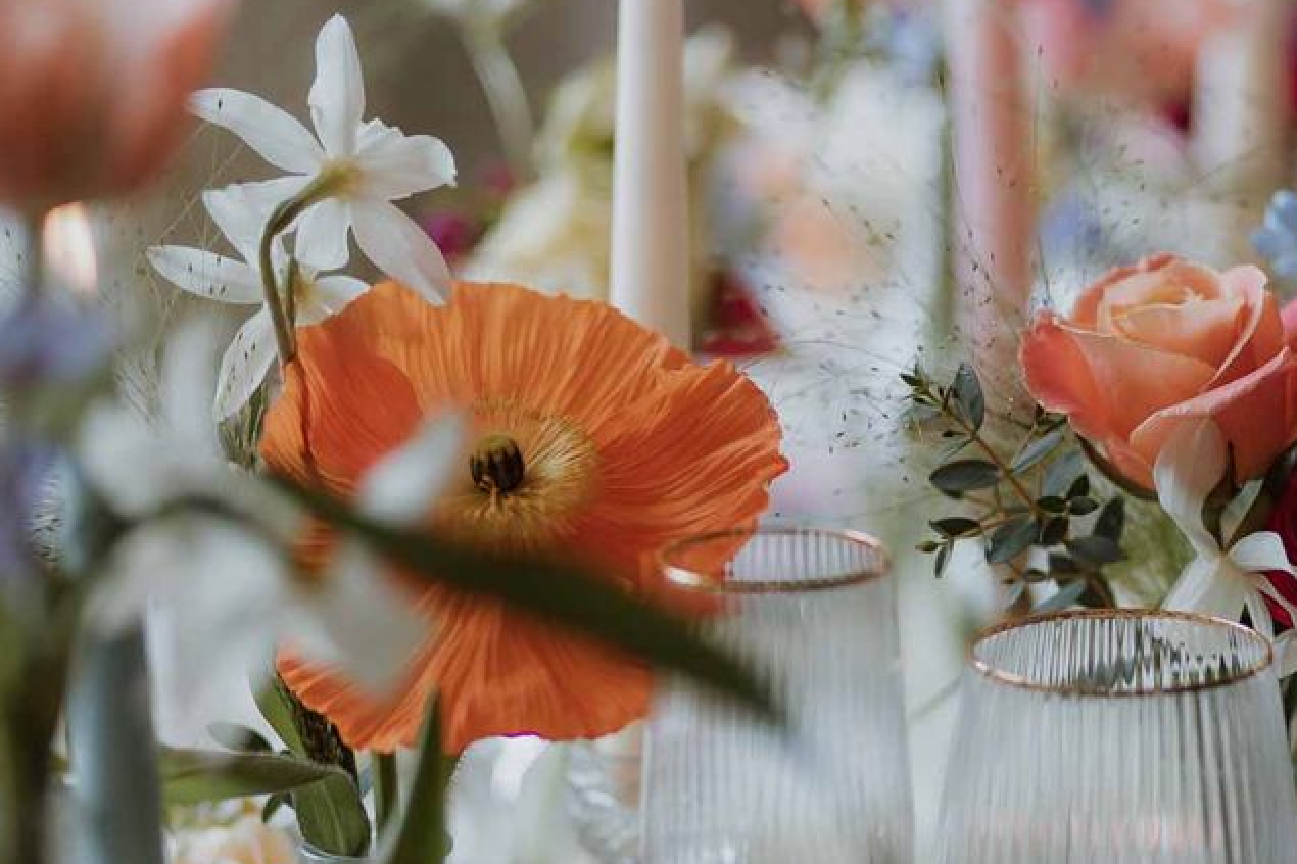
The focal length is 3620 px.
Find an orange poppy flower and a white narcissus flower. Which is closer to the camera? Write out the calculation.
Orange poppy flower: at (523, 485), depth ≈ 82.9 cm
White narcissus flower: at (246, 536), depth ≈ 61.2 cm
Compare the depths: 61.2 < 82.9
Answer: white narcissus flower
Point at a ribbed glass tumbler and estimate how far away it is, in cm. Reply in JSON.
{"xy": [1122, 836], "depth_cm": 78.3}
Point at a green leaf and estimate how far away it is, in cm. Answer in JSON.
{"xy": [552, 597], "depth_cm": 57.8}
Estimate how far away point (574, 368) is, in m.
0.824
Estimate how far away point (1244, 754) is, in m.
0.782
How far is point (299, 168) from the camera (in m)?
0.824
